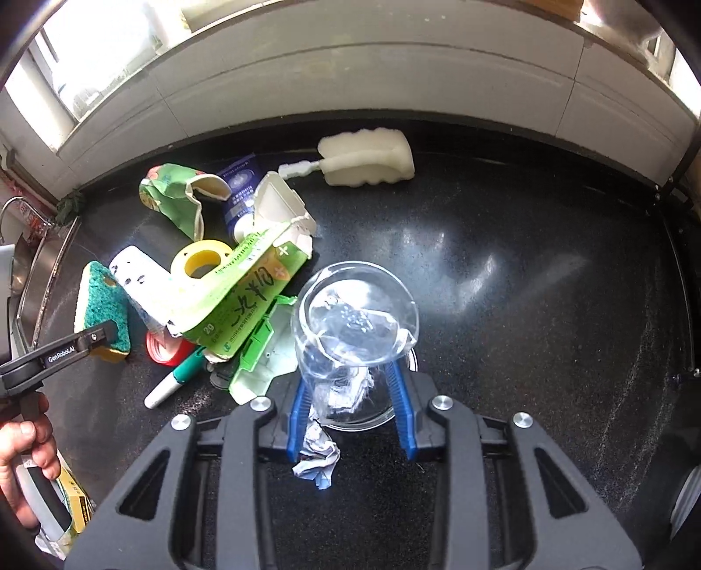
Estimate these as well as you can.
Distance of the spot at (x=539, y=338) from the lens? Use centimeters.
16.0 centimeters

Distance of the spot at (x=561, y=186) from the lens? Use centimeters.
20.7 centimeters

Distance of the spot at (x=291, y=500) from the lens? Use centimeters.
14.1 centimeters

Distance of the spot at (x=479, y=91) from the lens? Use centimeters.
17.5 centimeters

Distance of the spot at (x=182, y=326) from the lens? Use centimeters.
13.2 centimeters

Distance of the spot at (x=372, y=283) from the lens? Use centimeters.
12.6 centimeters

